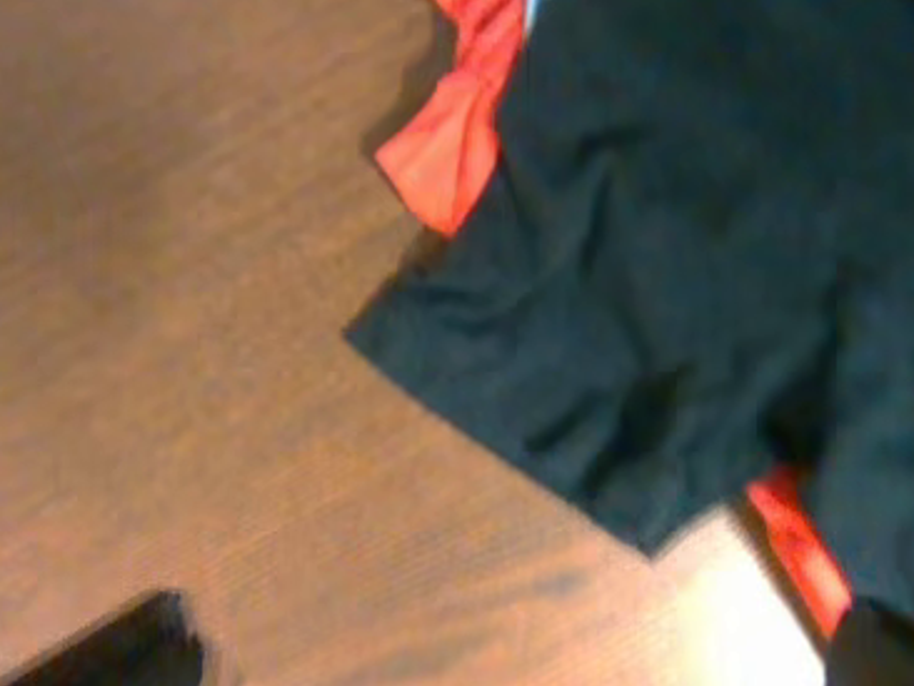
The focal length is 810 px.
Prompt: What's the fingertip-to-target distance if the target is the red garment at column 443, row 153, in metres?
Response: 0.187 metres

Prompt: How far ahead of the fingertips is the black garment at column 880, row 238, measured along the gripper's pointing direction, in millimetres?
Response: 177 millimetres

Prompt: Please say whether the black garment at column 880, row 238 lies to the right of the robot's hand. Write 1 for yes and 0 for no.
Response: 1

